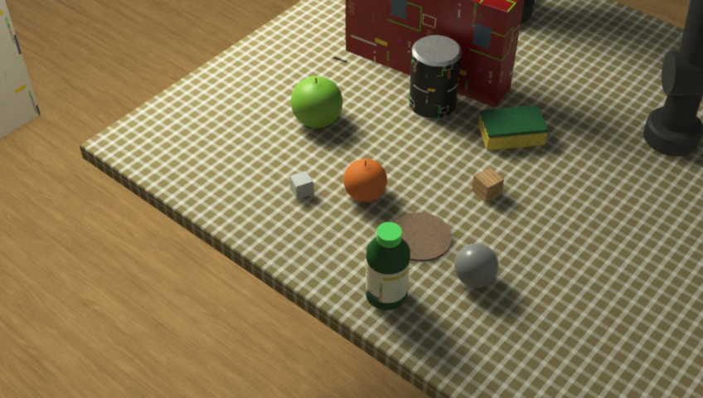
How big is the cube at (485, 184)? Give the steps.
Physical size ≈ 4.4 cm
Opposite edges: (473, 191), (502, 177)
Size in pixels = √((502 - 473)² + (191 - 177)²) = 32 px
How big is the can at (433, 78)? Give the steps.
Physical size ≈ 12.5 cm
Opposite edges: (430, 118), (438, 36)
Size in pixels = √((438 - 430)² + (118 - 36)²) = 82 px
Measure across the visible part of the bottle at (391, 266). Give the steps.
Physical size ≈ 5.3 cm
Opposite edges: (366, 266), (409, 266)
Size in pixels = 409 - 366 = 43 px
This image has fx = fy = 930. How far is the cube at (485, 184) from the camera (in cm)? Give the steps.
Distance from the camera = focal length · physical size / size in pixels = 930 · 4.4 / 32 = 127.9 cm
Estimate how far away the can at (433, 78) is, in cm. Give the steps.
Distance from the camera = focal length · physical size / size in pixels = 930 · 12.5 / 82 = 141.8 cm
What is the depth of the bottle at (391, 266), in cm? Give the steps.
Distance from the camera = focal length · physical size / size in pixels = 930 · 5.3 / 43 = 114.6 cm
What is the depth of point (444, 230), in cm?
127.5
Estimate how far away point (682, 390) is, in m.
1.102
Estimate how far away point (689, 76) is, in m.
1.289
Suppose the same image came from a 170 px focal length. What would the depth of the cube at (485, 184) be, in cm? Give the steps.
Distance from the camera = focal length · physical size / size in pixels = 170 · 4.4 / 32 = 23.4 cm
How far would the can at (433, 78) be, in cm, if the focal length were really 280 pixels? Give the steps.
Distance from the camera = focal length · physical size / size in pixels = 280 · 12.5 / 82 = 42.7 cm
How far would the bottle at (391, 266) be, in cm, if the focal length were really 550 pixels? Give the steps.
Distance from the camera = focal length · physical size / size in pixels = 550 · 5.3 / 43 = 67.8 cm
